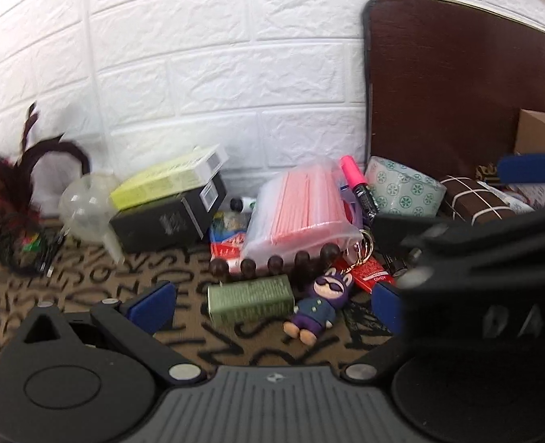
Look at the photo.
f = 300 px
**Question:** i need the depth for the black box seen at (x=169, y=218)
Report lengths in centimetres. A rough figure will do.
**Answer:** It's roughly 28cm from the lens.

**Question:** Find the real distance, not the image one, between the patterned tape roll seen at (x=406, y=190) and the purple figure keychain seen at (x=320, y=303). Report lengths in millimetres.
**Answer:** I get 134mm.

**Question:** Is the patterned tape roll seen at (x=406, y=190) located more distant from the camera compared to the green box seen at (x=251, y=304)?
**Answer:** yep

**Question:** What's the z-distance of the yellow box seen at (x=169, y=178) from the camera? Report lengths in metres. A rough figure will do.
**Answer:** Close to 0.27m.

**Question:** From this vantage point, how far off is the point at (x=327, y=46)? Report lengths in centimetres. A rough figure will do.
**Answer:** The camera is 27cm from the point at (x=327, y=46).

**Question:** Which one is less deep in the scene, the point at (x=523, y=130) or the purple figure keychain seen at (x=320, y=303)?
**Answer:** The purple figure keychain seen at (x=320, y=303) is closest.

